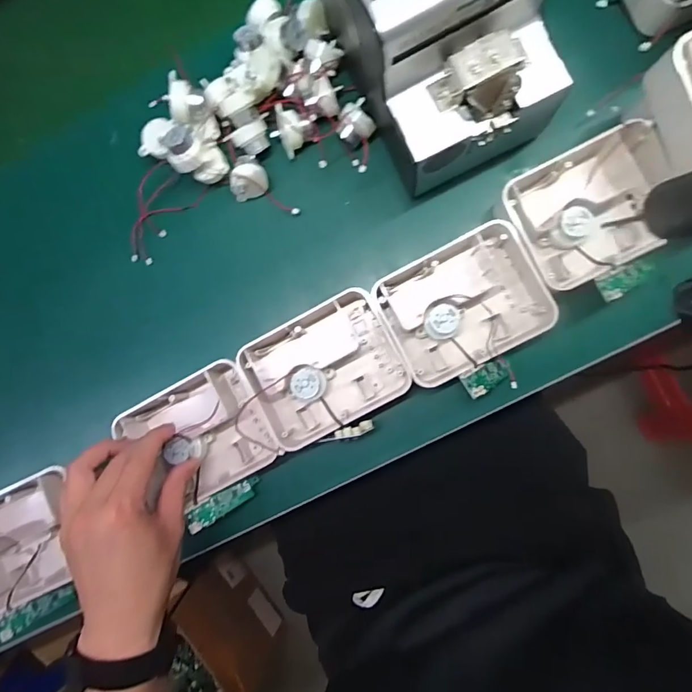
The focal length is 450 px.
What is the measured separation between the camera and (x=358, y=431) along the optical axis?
0.380 metres

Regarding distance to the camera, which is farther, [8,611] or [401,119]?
[8,611]

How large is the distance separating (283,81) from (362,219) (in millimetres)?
136

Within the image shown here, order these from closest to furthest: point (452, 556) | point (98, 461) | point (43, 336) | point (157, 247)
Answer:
point (98, 461) → point (157, 247) → point (452, 556) → point (43, 336)

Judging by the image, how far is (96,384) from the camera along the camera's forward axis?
1.076 m

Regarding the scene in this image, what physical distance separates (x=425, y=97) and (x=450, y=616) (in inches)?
16.50

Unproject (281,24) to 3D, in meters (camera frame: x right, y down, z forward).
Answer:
(-0.056, -0.280, 0.394)

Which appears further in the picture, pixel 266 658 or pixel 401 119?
pixel 266 658

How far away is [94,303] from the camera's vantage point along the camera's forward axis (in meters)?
1.010

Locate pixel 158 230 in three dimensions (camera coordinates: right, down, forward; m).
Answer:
(-0.181, -0.112, 0.438)

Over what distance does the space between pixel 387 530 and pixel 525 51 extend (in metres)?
0.560

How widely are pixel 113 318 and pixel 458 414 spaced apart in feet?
3.037

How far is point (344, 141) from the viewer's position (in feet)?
1.348

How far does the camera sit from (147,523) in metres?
0.333

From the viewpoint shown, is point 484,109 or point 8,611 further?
point 8,611

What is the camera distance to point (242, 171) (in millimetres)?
402

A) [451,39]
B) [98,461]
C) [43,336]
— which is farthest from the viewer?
[43,336]

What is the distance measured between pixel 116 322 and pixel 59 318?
12.8 centimetres

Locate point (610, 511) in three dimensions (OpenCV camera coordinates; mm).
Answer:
(267, 168, 459)

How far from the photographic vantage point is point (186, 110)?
392 mm

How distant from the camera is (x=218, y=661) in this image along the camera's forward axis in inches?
32.91

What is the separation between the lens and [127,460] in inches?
13.86

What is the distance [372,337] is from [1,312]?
73.9 centimetres
